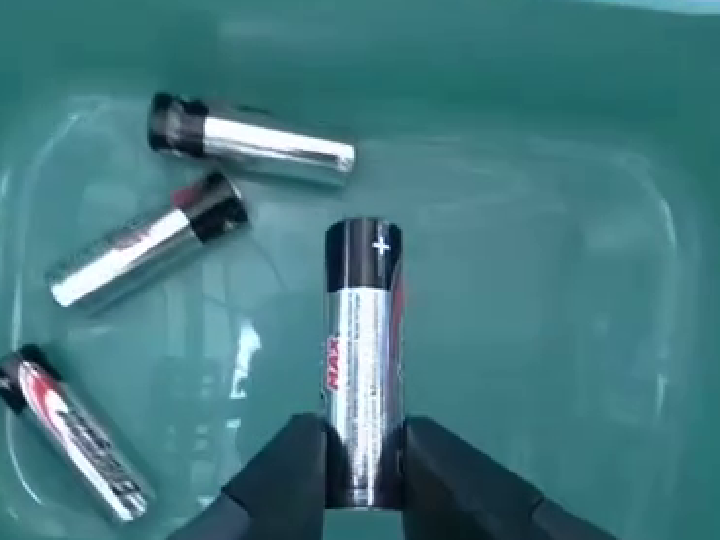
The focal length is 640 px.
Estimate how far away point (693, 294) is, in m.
0.158
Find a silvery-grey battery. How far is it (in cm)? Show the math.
Position in the image: (235, 135)
Edge pixels: (150, 117), (354, 164)
Apparent size = √((354 − 150)² + (164 − 117)²) = 209 px
Real size ≈ 4.7 cm
Distance from the camera = focal length × real size / apparent size = 640 × 4.7 / 209 = 14.4 cm
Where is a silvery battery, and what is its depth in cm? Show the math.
Position in the image: (22, 376)
Edge pixels: (5, 357), (146, 512)
Apparent size = √((146 − 5)² + (512 − 357)²) = 210 px
Real size ≈ 4.8 cm
Distance from the camera = focal length × real size / apparent size = 640 × 4.8 / 210 = 14.6 cm
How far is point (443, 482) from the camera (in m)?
0.079
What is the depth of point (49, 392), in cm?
14.4
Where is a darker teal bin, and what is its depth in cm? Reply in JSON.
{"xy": [644, 161], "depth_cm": 15.5}
